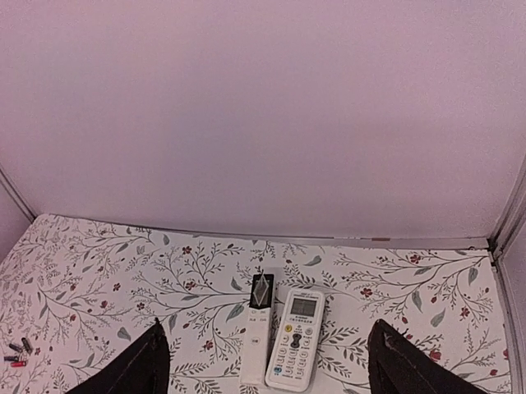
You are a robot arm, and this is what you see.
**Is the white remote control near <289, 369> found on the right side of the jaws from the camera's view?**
Yes

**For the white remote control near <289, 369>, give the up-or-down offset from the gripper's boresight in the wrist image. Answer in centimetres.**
20.2 centimeters down

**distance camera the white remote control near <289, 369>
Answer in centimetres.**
26.8 centimeters

